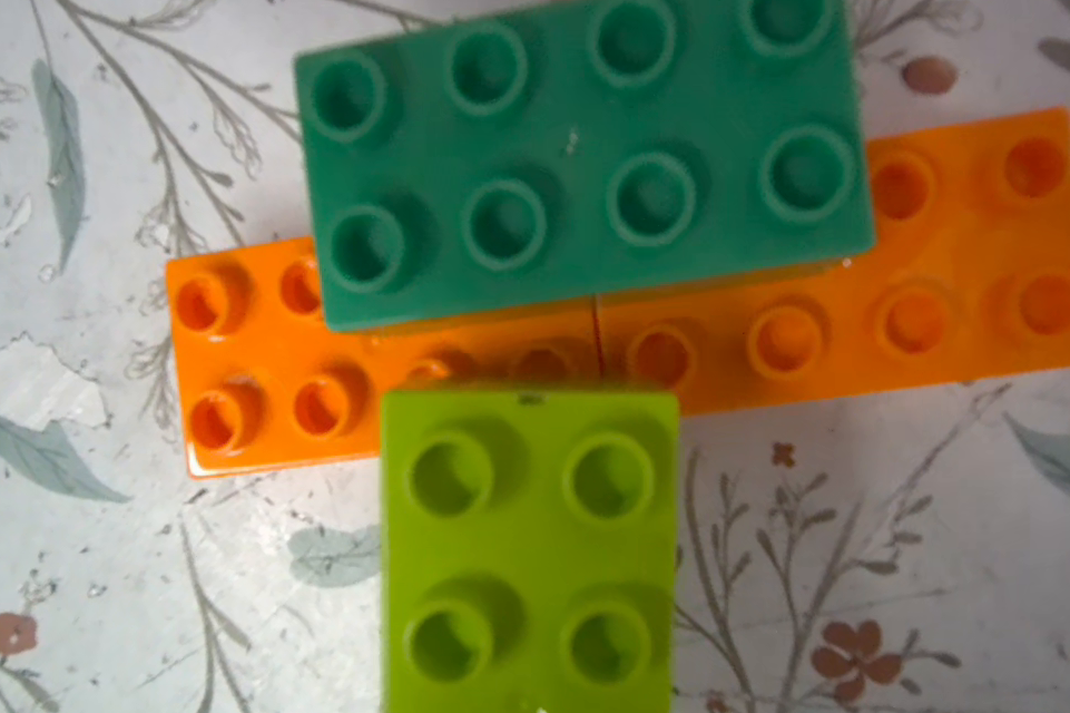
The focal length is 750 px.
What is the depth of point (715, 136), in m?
0.087
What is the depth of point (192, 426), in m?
0.116
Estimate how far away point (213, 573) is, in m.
0.134
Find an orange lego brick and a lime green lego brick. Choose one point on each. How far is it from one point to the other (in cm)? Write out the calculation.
Orange lego brick: at (282, 386), depth ≈ 11.5 cm
Lime green lego brick: at (527, 484), depth ≈ 8.1 cm
Offset across the image ≈ 3.9 cm
Depth offset = 11.5 − 8.1 = 3.4 cm
Total distance = √(offset across the image² + depth offset²) = √(3.9² + 3.4²) = 5.2 cm
